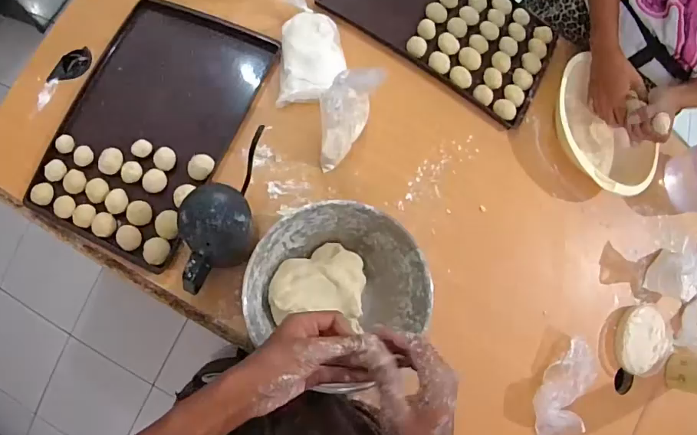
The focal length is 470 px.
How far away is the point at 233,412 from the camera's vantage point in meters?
0.374

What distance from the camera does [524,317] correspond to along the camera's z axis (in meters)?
0.664

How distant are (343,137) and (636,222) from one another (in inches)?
21.52

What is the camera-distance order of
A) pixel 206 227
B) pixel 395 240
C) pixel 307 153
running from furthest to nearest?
pixel 307 153 → pixel 395 240 → pixel 206 227

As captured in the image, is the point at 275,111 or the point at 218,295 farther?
the point at 275,111

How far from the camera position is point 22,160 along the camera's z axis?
561mm

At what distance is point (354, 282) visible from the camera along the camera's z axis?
0.576 meters

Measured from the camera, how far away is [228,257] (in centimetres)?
59.7

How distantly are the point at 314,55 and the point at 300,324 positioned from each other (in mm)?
376

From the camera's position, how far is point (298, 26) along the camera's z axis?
2.055 ft

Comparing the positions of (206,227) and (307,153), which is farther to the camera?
(307,153)

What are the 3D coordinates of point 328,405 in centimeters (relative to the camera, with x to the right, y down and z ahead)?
(-1.9, 22.0, 52.5)

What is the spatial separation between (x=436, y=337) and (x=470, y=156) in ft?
0.878

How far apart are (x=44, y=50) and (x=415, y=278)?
2.175 feet

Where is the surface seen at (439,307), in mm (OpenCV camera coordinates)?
(130, 123, 650)

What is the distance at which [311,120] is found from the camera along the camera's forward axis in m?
0.663

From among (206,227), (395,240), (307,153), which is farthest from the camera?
(307,153)

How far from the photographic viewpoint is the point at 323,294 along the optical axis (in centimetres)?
56.0

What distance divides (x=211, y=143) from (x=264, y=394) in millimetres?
358

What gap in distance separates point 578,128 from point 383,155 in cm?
36.8

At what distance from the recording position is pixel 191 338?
4.193 feet

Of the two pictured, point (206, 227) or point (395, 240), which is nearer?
point (206, 227)

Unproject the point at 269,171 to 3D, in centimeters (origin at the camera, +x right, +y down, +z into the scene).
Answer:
(-10.5, -6.2, 63.0)
